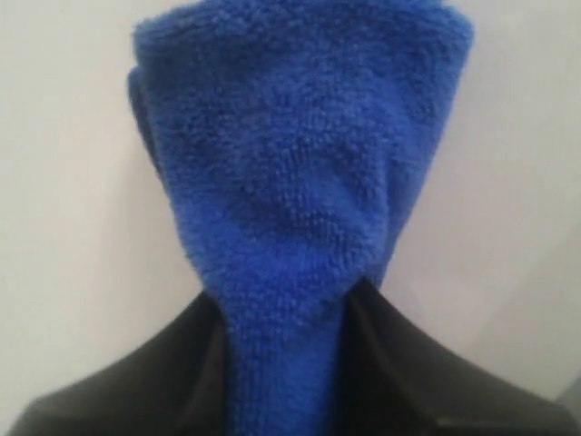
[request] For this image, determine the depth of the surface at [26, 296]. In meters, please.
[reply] 0.198 meters
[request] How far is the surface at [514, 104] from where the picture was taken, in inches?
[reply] 4.4 inches
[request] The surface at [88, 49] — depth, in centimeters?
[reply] 14.9 centimeters
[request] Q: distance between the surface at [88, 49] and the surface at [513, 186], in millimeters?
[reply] 137 millimeters
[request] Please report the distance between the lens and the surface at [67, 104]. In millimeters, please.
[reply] 159 millimeters
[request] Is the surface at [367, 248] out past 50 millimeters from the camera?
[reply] yes
